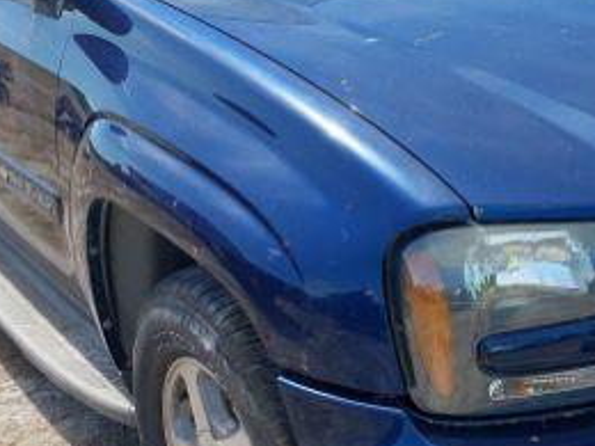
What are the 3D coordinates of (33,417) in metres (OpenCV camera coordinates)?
(-0.78, 0.58, 3.88)

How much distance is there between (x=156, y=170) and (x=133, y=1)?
0.45 meters

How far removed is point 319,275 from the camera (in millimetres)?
1976

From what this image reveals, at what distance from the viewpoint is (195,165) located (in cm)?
227

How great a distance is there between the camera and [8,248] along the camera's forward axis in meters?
3.89

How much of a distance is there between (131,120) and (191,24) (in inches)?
8.9

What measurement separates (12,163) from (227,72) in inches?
47.4

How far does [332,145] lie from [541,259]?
0.39 meters

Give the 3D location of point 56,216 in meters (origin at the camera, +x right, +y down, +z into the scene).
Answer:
(-0.57, -0.02, 3.05)

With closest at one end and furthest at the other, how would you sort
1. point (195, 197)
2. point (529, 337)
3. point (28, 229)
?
point (529, 337)
point (195, 197)
point (28, 229)

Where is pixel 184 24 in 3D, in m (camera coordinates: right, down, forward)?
(-0.22, -0.39, 2.46)

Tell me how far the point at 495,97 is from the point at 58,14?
121 cm

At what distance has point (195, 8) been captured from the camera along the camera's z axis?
8.33 ft

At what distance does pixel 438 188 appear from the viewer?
74.3 inches

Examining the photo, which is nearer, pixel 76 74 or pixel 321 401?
pixel 321 401

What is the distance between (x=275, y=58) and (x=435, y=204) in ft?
1.75

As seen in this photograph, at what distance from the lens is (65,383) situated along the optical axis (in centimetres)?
309

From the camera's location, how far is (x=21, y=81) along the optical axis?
3.09 m

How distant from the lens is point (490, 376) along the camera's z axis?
73.8 inches

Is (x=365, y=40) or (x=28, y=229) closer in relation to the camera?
(x=365, y=40)

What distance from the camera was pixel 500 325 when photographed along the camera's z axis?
1.86 meters

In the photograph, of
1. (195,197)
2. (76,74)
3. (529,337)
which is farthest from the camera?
(76,74)

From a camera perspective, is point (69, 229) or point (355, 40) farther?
point (69, 229)
